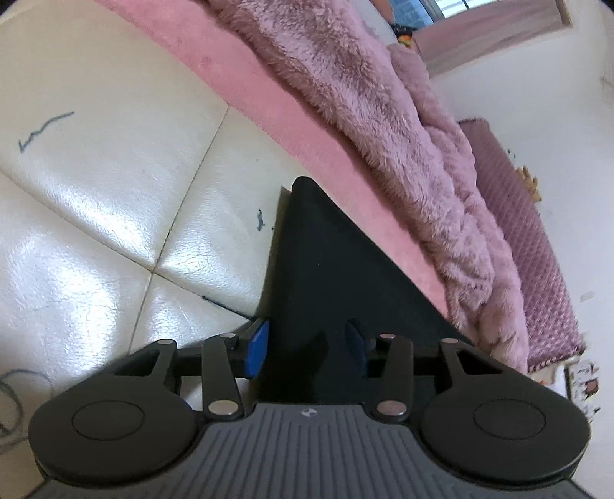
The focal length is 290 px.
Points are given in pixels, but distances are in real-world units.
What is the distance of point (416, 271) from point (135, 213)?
0.45 metres

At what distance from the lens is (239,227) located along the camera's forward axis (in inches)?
6.82

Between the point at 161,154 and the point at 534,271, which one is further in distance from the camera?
the point at 534,271

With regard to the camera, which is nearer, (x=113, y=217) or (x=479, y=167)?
(x=113, y=217)

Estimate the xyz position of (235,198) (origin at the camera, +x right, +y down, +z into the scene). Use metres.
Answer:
(-0.046, -0.038, 0.177)

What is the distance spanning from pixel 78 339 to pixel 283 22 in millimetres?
301

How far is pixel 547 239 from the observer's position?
4.142 ft

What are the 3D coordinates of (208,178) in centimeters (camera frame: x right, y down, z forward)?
(-6.0, -4.9, 16.5)

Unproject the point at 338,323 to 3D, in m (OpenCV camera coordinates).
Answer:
(0.020, 0.040, 0.173)

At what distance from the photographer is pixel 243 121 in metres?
0.21

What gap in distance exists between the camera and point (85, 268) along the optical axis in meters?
0.09

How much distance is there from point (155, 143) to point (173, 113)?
33 millimetres

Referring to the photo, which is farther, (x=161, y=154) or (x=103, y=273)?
(x=161, y=154)

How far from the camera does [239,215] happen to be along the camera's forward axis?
17.6 cm

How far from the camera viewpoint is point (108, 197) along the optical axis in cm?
11.0

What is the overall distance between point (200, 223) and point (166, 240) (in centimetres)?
2.5

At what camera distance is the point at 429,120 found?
3.771ft

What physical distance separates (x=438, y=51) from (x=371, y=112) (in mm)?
1951

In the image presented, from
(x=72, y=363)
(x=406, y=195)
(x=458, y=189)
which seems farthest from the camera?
(x=458, y=189)

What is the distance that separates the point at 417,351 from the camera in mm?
91

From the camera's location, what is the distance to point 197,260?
14.2 cm

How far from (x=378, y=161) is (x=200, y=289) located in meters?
0.27

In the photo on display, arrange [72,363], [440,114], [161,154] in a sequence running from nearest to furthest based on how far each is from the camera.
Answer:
[72,363], [161,154], [440,114]
